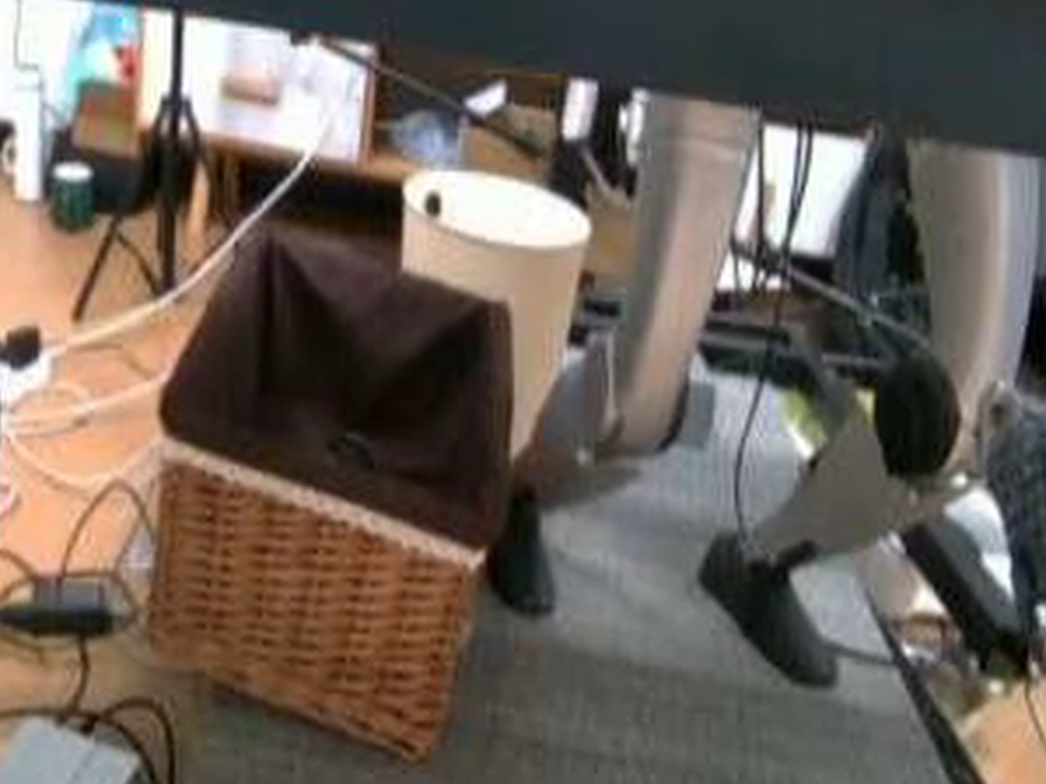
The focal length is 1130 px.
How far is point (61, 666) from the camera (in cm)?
129.6
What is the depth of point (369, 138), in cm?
235.1
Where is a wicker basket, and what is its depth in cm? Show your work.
Location: (309, 600)
Edges: (160, 550), (456, 658)
Span in the image = sqrt((456 - 160)^2 + (658 - 550)^2) = 315 px
True span: about 28.5 cm
Depth = focal length * true span / span in the image = 1130 * 28.5 / 315 = 102.2 cm
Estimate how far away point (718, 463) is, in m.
1.650
